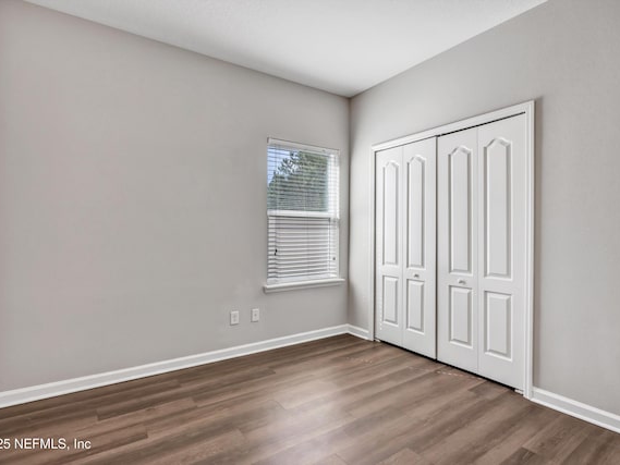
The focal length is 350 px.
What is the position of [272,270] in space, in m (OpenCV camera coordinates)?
(-0.38, 0.40, 3.65)

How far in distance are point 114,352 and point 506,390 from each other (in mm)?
3059

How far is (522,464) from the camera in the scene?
180cm

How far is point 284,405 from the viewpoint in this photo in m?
2.45

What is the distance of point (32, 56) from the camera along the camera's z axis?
257 cm

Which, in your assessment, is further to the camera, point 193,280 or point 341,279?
point 341,279

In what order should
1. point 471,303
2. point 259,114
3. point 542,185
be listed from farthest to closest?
point 259,114
point 471,303
point 542,185

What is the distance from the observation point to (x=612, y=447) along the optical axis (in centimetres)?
194

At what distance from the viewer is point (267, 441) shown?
2027 mm

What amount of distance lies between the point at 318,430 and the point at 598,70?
2874 mm

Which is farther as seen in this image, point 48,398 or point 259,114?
point 259,114

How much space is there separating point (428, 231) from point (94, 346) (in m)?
2.98

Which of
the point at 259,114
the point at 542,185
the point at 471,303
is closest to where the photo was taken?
the point at 542,185

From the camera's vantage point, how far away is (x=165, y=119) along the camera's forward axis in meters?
3.05

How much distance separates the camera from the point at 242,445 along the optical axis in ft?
6.52

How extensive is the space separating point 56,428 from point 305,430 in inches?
60.2

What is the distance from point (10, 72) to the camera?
8.21ft

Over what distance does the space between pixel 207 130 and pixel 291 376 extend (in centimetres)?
230

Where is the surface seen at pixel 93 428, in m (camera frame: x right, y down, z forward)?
(-1.33, 1.20, 2.19)

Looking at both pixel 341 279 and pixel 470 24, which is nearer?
pixel 470 24

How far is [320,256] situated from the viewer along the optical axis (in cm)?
404

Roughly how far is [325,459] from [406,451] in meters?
0.46

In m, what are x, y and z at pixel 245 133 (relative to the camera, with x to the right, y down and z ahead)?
(-0.62, -0.97, 3.46)
